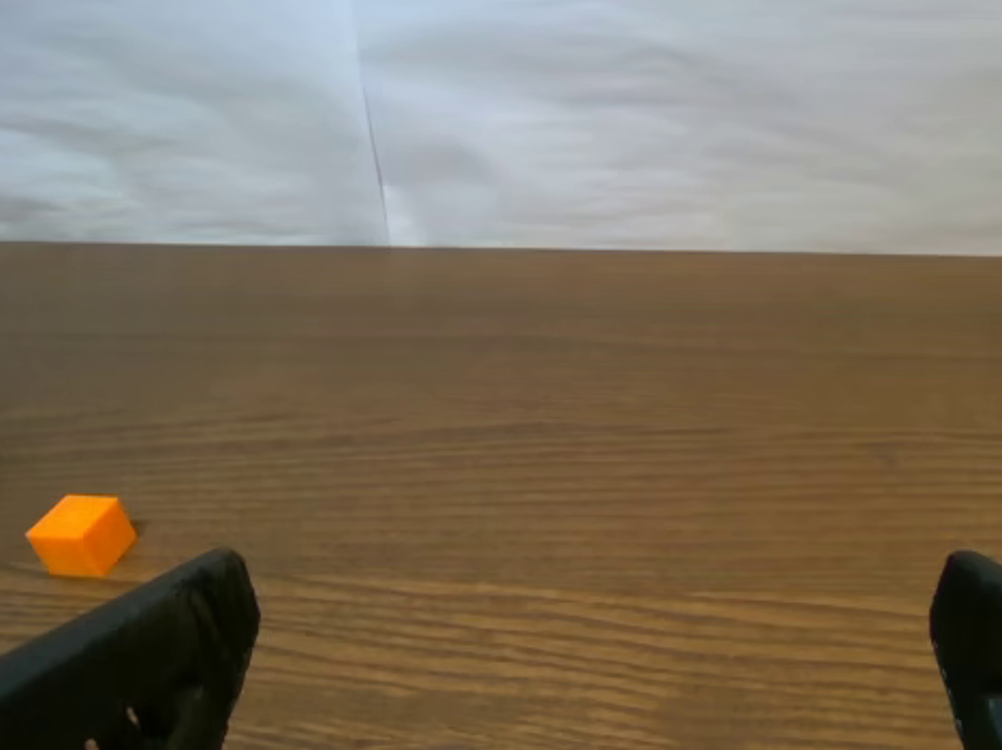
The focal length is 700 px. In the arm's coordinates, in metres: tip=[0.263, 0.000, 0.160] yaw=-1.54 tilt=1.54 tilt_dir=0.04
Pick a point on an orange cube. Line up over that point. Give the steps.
Orange cube: pixel (80, 537)
Spot straight below the gripper: below the picture
Error right in the picture: about -0.236 m
Error up in the picture: about 0.155 m
Picture right, in the arm's axes = (cos(yaw), sin(yaw)) = (cos(-1.54), sin(-1.54)) = (0.031, -1.000)
Picture up, in the arm's axes = (-sin(yaw), cos(yaw)) = (1.000, 0.031)
Move = error right * picture right + error up * picture up = -0.236 * (0.031, -1.000) + 0.155 * (1.000, 0.031) = (0.148, 0.241) m
Goal = tip + move = (0.263, 0.000) + (0.148, 0.241) = (0.411, 0.241) m
Length of the move = sqrt(0.148^2 + 0.241^2) = 0.283 m
Lined up before moving (within 0.02 m)? 0.283 >= 0.02, so no
